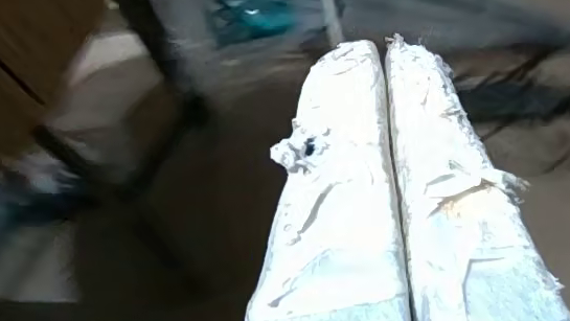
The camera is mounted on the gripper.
* **the surface at 184,185 camera depth (m):** 0.858
* **range to the surface at 529,58 (m):** 0.799
* **measured depth of the surface at 442,27 (m):** 0.795
* **camera-to-surface at 450,5 distance (m):** 0.784
* **the surface at 221,179 camera distance (m):** 0.854
* **the surface at 185,257 distance from lens (m):** 0.822
* **the surface at 221,179 to the surface at 442,27 straight line (m):** 0.331
* **the surface at 499,81 depth from viewpoint (m):** 0.797
